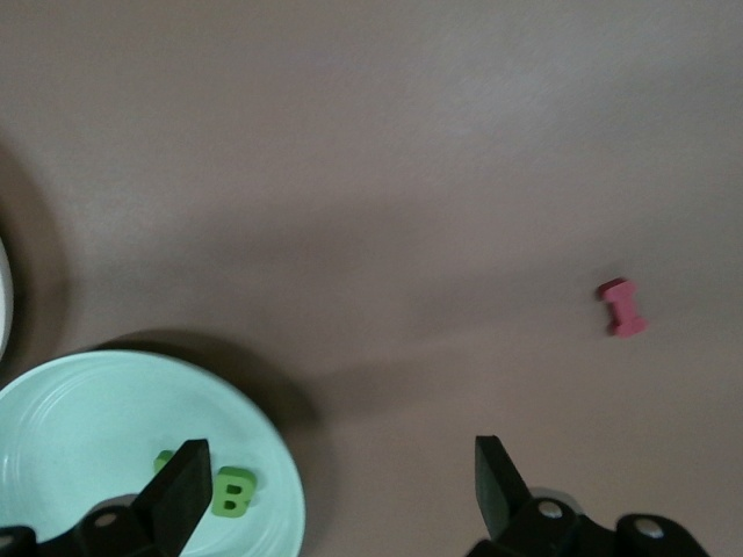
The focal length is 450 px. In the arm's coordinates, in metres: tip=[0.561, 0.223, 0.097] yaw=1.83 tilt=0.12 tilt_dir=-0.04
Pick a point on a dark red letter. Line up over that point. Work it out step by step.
Dark red letter: at (621, 309)
Where the gripper would land: (359, 342)
Gap right in the image ≈ 0.147 m
Gap up in the image ≈ 0.021 m
Image right, in the arm's axes = (cos(yaw), sin(yaw)) = (cos(1.83), sin(1.83)) = (-0.256, 0.967)
Image up, in the arm's axes = (-sin(yaw), cos(yaw)) = (-0.967, -0.256)
Move = gap right × image right + gap up × image up = 0.147 × (-0.256, 0.967) + 0.021 × (-0.967, -0.256) = (-0.058, 0.137) m
Goal = tip + move = (0.561, 0.223) + (-0.058, 0.137) = (0.503, 0.360) m
Length of the move = √((-0.058)² + 0.137²) = 0.149 m
Lined up already (within 0.02 m)? 0.149 ≥ 0.02, so no
